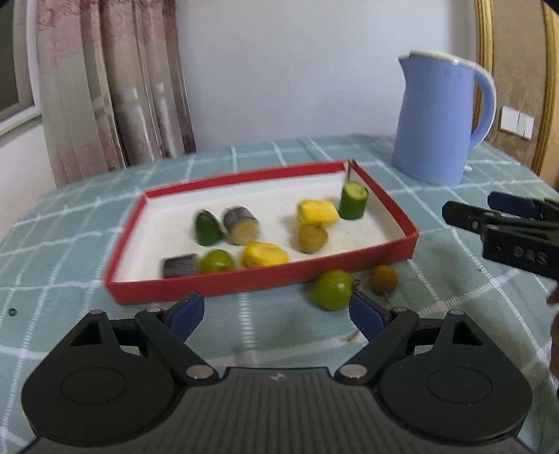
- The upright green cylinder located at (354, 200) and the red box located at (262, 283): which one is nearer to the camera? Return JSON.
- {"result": "red box"}
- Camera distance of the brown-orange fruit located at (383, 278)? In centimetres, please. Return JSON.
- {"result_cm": 21.7}
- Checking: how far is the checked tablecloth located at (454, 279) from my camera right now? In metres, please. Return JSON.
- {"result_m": 0.228}
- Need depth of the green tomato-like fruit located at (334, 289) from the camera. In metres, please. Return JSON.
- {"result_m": 0.204}
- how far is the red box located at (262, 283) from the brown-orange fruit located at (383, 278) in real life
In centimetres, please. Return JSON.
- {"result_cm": 10.9}
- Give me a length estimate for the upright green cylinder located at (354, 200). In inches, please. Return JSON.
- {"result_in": 1.9}
